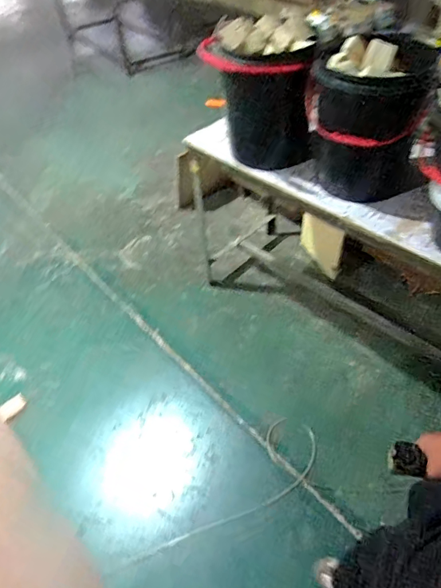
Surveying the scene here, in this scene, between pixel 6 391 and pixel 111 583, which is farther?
pixel 6 391

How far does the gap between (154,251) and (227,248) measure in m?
0.473

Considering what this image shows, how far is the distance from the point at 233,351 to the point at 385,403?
66.9 centimetres

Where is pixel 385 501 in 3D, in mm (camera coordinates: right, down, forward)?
(580, 729, 1532)

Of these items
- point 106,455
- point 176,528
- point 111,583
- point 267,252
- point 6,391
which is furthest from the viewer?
point 267,252

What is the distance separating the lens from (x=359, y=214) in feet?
4.270

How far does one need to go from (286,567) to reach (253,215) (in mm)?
1926

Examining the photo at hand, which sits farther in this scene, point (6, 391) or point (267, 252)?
point (267, 252)

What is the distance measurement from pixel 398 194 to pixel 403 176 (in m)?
0.081

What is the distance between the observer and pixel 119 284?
237.9cm

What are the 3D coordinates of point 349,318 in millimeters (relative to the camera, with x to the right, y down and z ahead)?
(582, 108, 1956)

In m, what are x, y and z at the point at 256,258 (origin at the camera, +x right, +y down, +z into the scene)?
(0.195, -0.190, 2.319)

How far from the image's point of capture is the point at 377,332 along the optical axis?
1875 mm

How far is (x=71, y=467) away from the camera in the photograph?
1.743m

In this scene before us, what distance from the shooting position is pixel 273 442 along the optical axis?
1.695 metres

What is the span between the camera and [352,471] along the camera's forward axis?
162.0 cm

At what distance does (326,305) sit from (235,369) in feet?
1.702

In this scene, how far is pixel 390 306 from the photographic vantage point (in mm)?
1755

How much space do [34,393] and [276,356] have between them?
1.075 metres

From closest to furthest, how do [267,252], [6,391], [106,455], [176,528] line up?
[176,528] → [106,455] → [6,391] → [267,252]

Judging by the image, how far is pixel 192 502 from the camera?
5.087 ft

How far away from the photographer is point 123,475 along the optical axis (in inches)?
67.15
